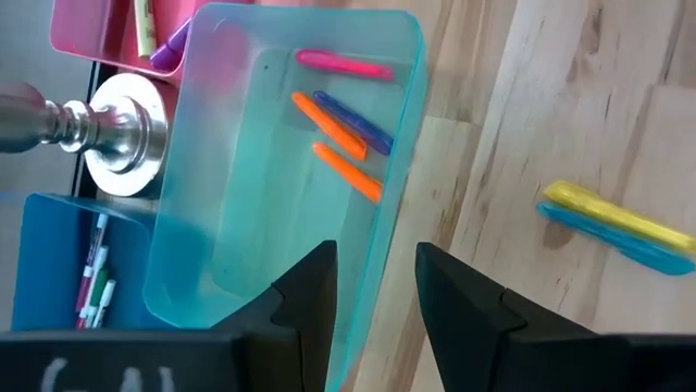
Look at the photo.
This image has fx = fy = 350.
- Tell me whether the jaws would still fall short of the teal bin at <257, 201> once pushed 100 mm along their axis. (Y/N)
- Y
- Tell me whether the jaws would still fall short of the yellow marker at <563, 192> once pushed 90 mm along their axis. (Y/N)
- Y
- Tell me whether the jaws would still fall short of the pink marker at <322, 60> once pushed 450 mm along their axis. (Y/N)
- N
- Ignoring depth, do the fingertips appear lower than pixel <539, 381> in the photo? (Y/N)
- N
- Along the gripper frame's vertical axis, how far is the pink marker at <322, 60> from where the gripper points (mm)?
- Up by 64 mm
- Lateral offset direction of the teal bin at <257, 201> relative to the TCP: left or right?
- Left
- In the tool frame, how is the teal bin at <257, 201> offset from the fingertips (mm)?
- Left by 98 mm, then down by 59 mm, then forward by 210 mm
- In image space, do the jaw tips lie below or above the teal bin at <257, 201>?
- Below
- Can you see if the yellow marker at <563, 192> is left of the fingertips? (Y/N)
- N
